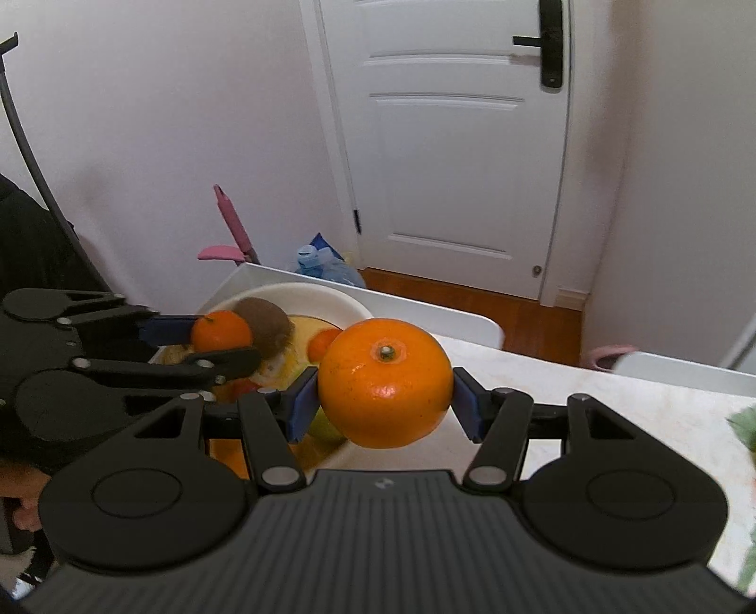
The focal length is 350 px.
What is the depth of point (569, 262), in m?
1.144
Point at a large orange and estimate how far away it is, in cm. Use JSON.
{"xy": [384, 376], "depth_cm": 11.5}
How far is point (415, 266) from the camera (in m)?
1.476
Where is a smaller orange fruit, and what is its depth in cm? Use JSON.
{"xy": [216, 331], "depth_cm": 18.1}
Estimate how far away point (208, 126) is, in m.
0.742
